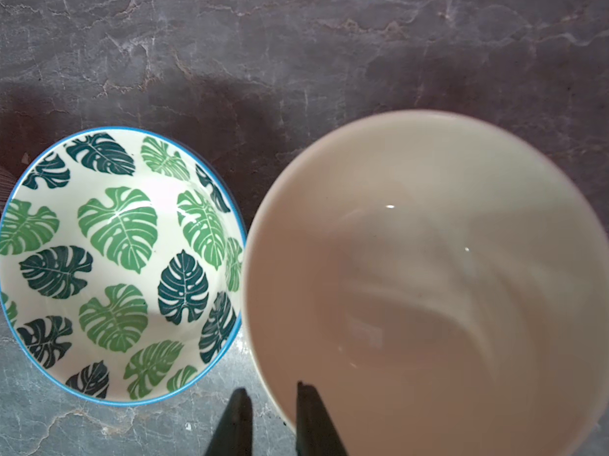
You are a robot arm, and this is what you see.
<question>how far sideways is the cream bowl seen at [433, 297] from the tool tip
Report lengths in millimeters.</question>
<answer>79 mm to the right</answer>
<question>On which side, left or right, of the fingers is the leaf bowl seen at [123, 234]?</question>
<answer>Left</answer>
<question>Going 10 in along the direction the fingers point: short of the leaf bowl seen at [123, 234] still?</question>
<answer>No</answer>
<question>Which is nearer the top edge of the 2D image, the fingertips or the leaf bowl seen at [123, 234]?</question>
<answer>The leaf bowl seen at [123, 234]</answer>
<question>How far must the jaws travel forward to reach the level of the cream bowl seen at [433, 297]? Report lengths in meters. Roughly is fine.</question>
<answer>0.07 m</answer>
